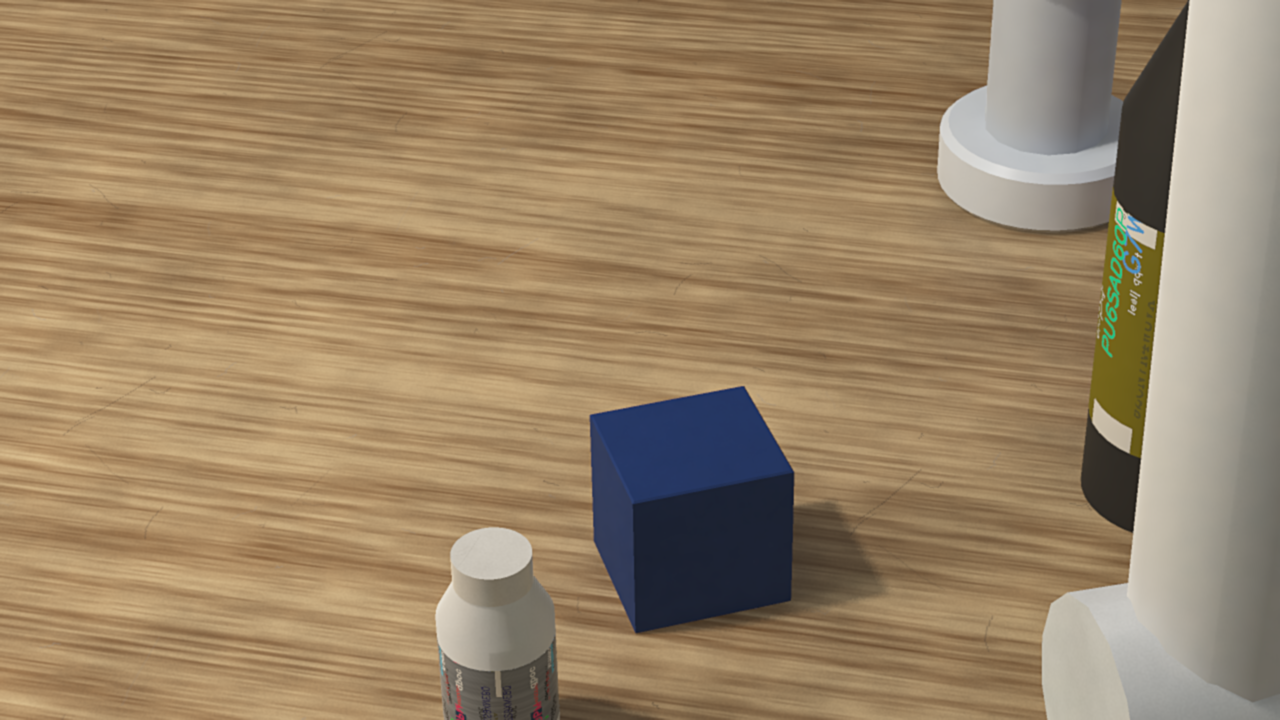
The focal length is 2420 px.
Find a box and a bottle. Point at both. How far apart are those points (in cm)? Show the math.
Box: at (692, 508), depth: about 96.0 cm
Bottle: at (496, 633), depth: about 88.4 cm
Difference across the image: about 8.4 cm
Depth difference = 96.0 - 88.4 = 7.6 cm
Distance = sqrt(difference across the image^2 + depth difference^2) = sqrt(8.4^2 + 7.6^2) = 11.3 cm
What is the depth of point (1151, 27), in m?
1.43
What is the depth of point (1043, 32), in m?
1.20
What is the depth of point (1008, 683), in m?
0.96
